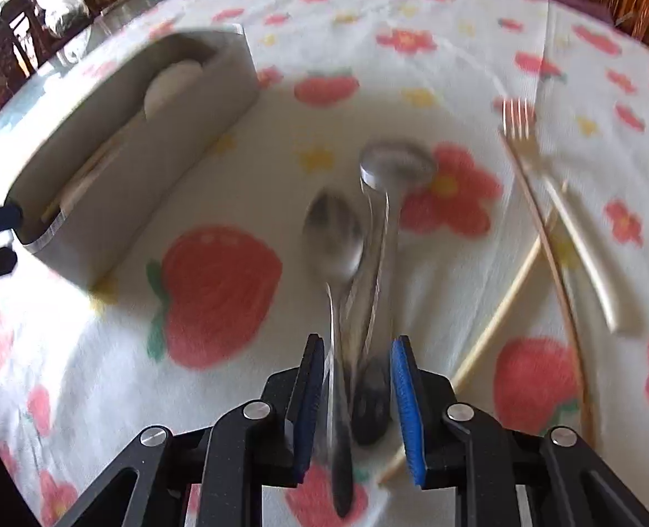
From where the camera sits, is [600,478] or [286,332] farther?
[286,332]

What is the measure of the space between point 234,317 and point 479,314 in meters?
0.114

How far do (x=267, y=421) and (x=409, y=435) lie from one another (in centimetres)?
3.5

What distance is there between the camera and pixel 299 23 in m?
0.303

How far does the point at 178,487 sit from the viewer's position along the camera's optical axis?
0.065 metres

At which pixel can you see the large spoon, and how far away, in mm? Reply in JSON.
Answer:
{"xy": [397, 162], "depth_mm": 171}

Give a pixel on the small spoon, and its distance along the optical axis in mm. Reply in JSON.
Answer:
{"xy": [333, 232], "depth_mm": 167}

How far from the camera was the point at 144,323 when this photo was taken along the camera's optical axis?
165 millimetres

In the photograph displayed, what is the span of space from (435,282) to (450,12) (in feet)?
1.102

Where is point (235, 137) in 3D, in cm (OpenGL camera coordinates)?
(-6.3, 8.6, -22.0)

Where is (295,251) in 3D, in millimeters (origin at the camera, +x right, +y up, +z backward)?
(-14, 6, -171)

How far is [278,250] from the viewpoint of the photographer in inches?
6.82

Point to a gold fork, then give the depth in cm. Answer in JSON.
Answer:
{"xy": [518, 118], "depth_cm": 19.7}

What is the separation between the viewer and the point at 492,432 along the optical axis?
6.5cm

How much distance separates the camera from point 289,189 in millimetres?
191

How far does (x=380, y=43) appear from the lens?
260mm

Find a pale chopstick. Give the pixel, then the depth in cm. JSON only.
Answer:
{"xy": [498, 321], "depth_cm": 13.9}

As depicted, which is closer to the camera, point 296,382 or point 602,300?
point 296,382

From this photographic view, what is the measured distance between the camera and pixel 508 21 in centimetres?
27.8

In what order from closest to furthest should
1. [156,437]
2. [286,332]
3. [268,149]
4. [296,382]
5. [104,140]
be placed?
[156,437] → [296,382] → [286,332] → [268,149] → [104,140]

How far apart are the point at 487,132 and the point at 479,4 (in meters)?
0.275

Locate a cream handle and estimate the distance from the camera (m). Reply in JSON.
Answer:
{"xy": [593, 259], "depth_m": 0.142}
